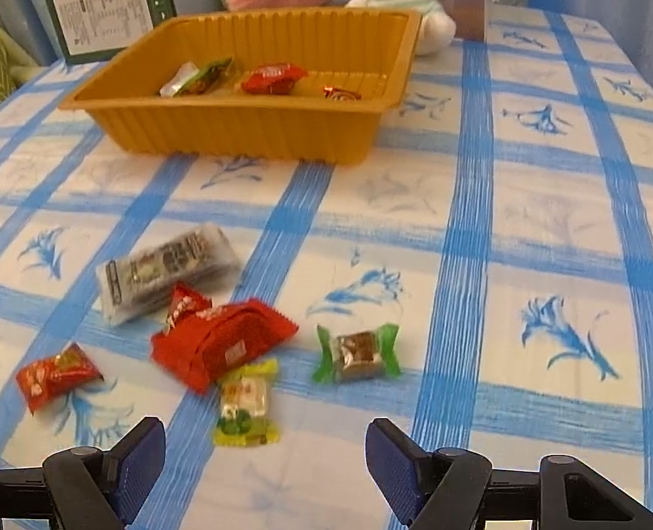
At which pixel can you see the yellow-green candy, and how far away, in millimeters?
[245, 401], 226 millimeters

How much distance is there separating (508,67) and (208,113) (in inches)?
12.73

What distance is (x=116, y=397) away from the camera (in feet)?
0.805

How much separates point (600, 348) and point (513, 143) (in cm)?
19.3

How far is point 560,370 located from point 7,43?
60.92 inches

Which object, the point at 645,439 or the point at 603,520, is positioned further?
the point at 645,439

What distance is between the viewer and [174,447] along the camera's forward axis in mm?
224

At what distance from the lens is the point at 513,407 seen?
0.226 metres

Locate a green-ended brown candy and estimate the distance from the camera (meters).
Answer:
(356, 355), 0.239 meters

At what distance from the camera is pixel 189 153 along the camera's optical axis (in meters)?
0.398

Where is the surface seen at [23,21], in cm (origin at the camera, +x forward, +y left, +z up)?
(117.5, 87.2, 76.2)

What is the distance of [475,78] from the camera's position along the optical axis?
17.97 inches

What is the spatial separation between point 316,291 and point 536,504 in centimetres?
21.8

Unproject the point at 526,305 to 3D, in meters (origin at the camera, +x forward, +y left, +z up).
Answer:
(0.269, -0.114, -0.021)

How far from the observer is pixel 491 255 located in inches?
11.69

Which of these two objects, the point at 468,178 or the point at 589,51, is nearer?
the point at 468,178

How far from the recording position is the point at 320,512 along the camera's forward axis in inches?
7.80

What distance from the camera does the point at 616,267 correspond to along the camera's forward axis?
0.926ft

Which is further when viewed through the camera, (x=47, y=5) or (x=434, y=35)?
(x=47, y=5)
